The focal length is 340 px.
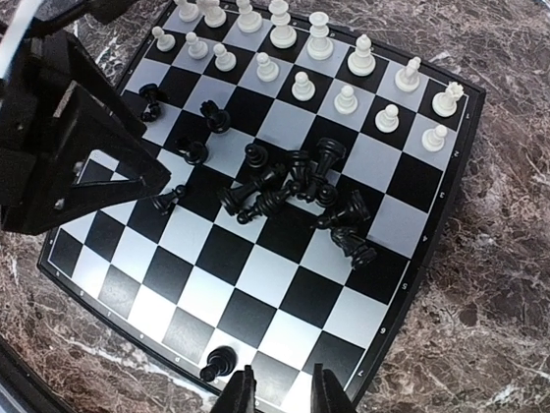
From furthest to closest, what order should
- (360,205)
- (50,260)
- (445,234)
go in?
(50,260) → (445,234) → (360,205)

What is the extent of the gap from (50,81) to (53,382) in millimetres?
286

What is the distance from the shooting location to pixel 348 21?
25.0 cm

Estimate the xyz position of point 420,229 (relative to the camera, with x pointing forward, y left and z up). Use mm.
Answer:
(204, -94, -15)

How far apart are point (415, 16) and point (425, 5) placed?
1.9 centimetres

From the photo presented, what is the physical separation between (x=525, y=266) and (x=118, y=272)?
0.307 metres

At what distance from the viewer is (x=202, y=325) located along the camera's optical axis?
8.46 inches

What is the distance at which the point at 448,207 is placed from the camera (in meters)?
0.202

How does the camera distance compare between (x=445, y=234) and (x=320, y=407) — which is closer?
(x=320, y=407)

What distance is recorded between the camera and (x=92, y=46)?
289mm

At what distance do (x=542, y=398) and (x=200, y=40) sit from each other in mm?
407

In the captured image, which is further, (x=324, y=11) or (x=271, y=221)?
(x=324, y=11)

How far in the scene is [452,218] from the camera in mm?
216

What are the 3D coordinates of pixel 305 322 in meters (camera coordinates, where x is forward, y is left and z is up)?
(0.206, -0.020, -0.074)

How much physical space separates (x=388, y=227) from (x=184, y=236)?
0.136 meters

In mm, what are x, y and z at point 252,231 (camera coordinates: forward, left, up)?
(219, 14, -16)

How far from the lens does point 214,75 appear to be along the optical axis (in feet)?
0.788

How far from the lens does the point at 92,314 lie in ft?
0.752

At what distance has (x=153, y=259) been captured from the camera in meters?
0.227

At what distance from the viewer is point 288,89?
22.9 centimetres

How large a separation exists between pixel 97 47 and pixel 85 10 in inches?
9.19

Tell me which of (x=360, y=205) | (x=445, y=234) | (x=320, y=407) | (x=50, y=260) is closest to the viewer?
(x=320, y=407)
